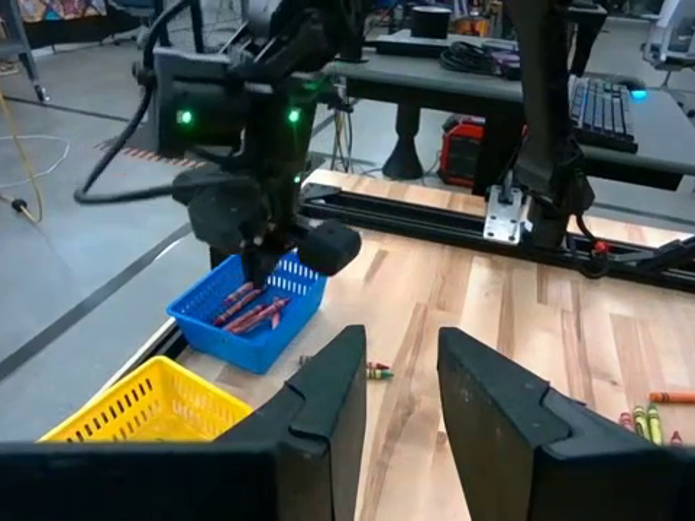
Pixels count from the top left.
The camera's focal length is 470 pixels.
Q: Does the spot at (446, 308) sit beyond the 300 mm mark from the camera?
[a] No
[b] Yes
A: b
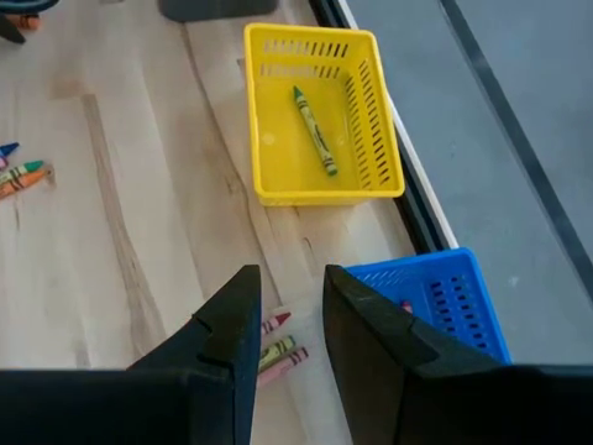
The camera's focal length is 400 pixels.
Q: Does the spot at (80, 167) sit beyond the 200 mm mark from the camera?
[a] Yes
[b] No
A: a
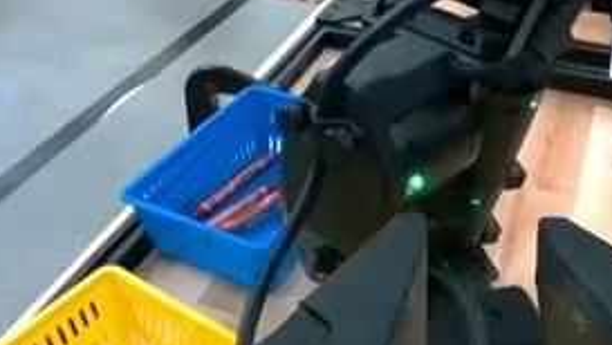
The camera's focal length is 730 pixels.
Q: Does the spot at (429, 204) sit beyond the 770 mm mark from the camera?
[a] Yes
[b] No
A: b
